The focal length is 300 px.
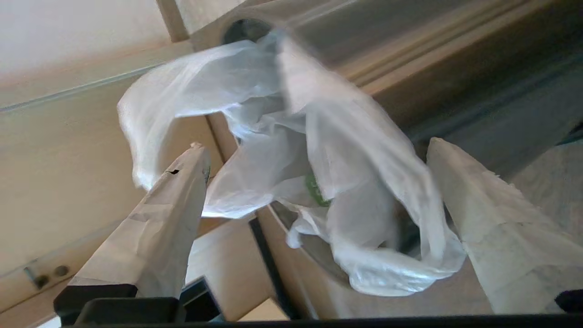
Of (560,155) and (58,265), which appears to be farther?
(58,265)

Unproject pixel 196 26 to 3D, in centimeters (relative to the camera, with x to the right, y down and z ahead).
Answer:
(-38.1, -56.9, 118.2)

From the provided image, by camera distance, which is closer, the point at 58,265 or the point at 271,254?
the point at 58,265

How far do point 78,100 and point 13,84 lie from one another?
0.193 metres

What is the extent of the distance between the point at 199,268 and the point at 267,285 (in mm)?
474

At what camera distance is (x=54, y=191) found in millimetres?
1245

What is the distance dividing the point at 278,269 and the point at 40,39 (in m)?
1.552

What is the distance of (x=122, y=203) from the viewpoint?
1422mm

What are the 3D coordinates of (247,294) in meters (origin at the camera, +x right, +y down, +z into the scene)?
(-0.257, 0.748, 1.740)

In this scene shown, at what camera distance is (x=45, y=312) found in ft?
3.659

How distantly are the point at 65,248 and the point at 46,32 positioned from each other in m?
0.885

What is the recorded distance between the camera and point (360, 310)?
1.020 m

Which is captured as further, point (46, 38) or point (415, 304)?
point (46, 38)

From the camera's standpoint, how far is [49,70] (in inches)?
44.57

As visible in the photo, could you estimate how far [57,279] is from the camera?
1.294 m

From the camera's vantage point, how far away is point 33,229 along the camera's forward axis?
1222 millimetres

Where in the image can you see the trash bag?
(319,173)

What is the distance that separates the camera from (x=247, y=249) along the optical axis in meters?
1.665
